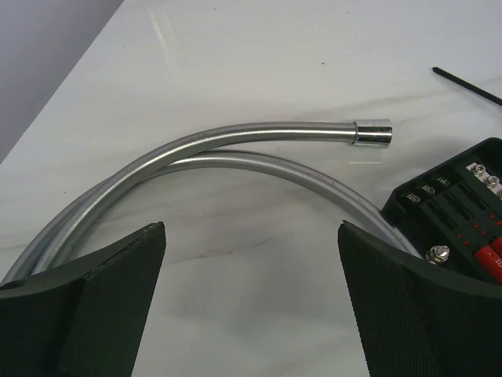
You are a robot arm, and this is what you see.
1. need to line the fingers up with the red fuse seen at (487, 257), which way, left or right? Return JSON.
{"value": "right"}
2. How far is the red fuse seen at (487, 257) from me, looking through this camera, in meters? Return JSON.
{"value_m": 0.16}
